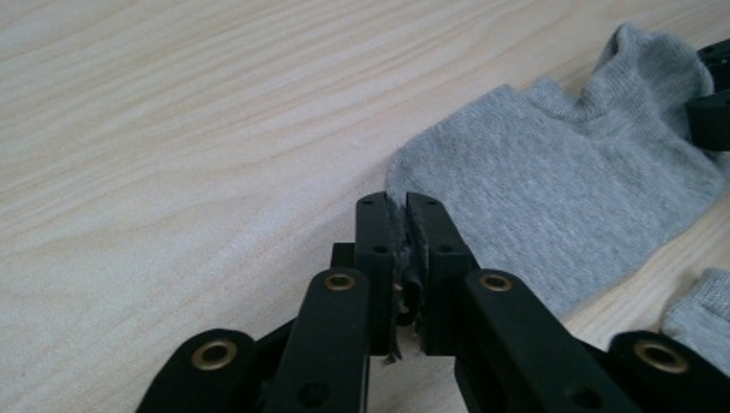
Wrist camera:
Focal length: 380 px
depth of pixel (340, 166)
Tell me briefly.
About 13.7 cm from the camera.
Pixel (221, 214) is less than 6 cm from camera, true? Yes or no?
No
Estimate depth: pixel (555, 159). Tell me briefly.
Its depth is about 13.2 cm.
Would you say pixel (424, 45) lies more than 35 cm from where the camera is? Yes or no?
No
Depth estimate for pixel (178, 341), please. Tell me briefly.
It's roughly 10.5 cm from the lens.
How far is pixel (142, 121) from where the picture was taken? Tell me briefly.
Estimated at 13.7 cm.
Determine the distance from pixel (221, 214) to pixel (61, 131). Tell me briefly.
Close to 6.8 cm.
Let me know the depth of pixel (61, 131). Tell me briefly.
About 13.2 cm from the camera.
